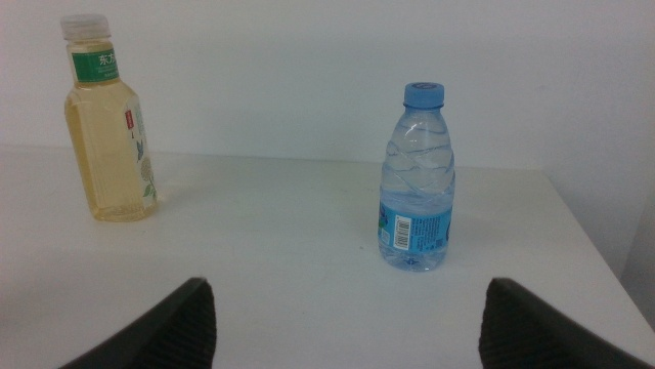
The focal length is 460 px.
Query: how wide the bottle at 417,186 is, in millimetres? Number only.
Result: 62
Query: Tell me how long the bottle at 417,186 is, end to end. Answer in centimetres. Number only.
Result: 16.2
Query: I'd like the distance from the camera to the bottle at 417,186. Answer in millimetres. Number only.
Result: 383
